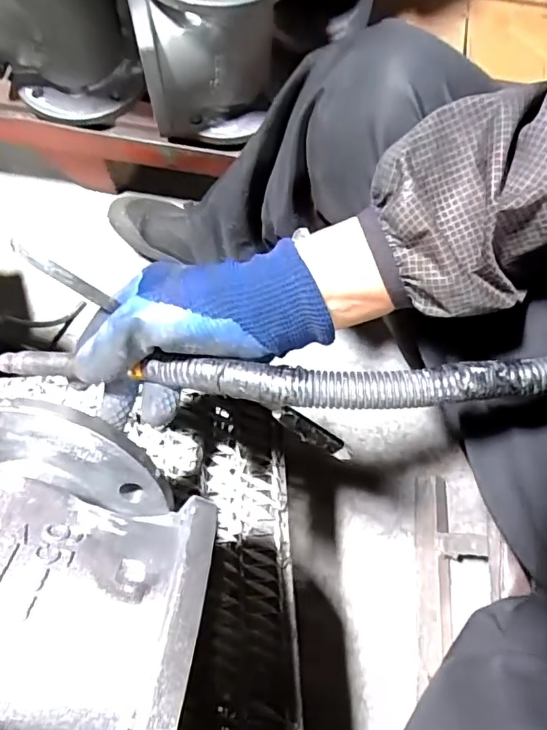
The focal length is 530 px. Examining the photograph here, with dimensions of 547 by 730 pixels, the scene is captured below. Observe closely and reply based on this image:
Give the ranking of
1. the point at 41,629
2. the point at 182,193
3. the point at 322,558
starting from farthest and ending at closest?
the point at 182,193, the point at 322,558, the point at 41,629

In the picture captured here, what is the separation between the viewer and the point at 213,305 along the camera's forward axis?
0.28 m

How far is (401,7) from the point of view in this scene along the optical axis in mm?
828

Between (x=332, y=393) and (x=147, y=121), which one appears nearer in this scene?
(x=332, y=393)

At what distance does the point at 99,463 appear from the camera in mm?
348

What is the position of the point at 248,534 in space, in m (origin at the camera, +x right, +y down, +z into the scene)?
(-0.021, 0.141, 0.456)

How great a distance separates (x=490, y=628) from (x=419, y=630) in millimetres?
275

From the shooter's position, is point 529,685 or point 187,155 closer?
point 529,685

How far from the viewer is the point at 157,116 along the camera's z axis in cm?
62.7

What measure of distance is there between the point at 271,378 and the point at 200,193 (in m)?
0.56

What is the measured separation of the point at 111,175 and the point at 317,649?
668 mm

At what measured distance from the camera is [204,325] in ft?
0.91

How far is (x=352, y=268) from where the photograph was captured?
281mm

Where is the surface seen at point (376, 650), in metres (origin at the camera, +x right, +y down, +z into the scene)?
(0.116, 0.318, 0.614)

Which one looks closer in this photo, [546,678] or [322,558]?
[546,678]

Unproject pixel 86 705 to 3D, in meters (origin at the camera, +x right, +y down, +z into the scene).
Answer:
(-0.088, 0.159, 0.259)

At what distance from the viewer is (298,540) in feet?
2.12

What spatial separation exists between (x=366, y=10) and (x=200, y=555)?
728 mm

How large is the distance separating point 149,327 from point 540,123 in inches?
8.57

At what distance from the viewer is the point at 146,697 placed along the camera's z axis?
0.26 m

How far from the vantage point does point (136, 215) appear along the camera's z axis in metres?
0.70

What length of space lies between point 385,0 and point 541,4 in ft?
0.79

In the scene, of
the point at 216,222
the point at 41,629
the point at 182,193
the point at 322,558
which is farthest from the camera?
the point at 182,193
